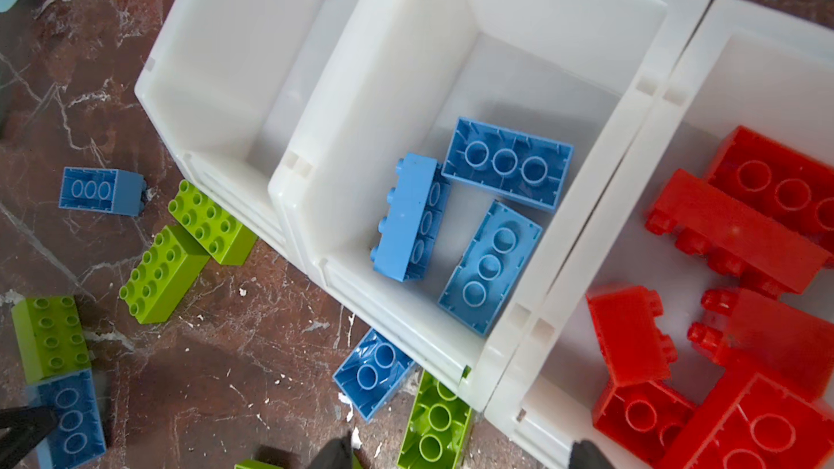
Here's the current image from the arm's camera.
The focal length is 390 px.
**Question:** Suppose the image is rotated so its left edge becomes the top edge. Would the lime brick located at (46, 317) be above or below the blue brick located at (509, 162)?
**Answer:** Above.

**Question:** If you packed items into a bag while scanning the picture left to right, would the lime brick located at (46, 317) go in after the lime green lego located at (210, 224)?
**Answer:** No.

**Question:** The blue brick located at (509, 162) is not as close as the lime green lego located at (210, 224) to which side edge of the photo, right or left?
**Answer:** Left.

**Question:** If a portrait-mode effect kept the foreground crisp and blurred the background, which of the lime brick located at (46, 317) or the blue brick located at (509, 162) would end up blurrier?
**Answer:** The lime brick.

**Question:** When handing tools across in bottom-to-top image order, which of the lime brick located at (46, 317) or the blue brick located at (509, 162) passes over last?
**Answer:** The blue brick.

